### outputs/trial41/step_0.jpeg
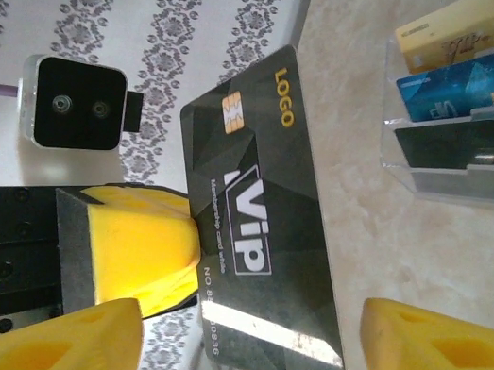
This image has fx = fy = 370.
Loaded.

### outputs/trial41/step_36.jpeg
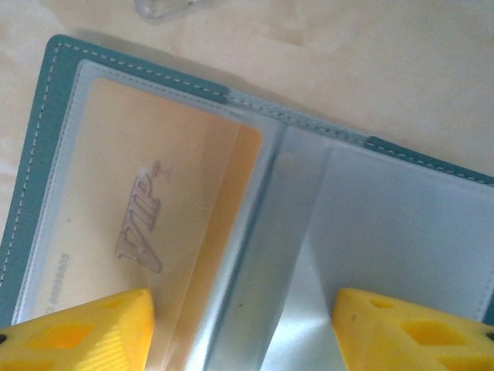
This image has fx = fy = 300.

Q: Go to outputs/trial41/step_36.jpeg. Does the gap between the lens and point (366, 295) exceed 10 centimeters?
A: nope
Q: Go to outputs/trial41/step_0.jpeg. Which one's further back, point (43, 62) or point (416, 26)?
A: point (416, 26)
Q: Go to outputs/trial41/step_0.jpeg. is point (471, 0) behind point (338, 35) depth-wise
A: nope
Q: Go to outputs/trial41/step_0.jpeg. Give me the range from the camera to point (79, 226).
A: 13.1 centimeters
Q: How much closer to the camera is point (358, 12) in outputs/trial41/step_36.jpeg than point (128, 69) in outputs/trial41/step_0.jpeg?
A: 51.5 centimeters
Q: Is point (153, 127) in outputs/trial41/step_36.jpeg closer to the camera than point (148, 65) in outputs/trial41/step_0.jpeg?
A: yep
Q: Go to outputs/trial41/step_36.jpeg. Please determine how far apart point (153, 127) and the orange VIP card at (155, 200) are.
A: 2.2 centimeters
